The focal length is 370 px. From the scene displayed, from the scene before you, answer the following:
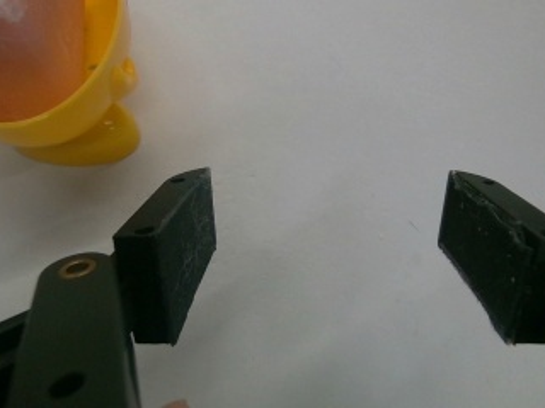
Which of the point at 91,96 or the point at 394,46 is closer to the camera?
the point at 91,96

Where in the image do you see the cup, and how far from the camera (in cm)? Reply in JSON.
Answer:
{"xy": [72, 109], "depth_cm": 11.6}

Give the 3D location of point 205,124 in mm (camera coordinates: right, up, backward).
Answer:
(-32, 38, -180)

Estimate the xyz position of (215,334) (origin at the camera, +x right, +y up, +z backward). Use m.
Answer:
(-0.020, -0.047, -0.136)

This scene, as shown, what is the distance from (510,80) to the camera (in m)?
0.227

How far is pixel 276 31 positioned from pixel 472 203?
17.2 cm

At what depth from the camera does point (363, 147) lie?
186 millimetres

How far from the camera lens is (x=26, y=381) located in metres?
0.052

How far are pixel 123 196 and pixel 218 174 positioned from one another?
40 millimetres

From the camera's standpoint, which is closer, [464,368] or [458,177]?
[458,177]

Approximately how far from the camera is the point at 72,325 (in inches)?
2.41

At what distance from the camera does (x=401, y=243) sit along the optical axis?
162 millimetres

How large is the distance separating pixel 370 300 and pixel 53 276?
11.4 cm

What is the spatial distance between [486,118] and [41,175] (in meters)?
0.229

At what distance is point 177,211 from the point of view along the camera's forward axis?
0.283 ft

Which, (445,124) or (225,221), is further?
(445,124)

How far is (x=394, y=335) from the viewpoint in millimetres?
143

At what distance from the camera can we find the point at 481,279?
0.279 ft
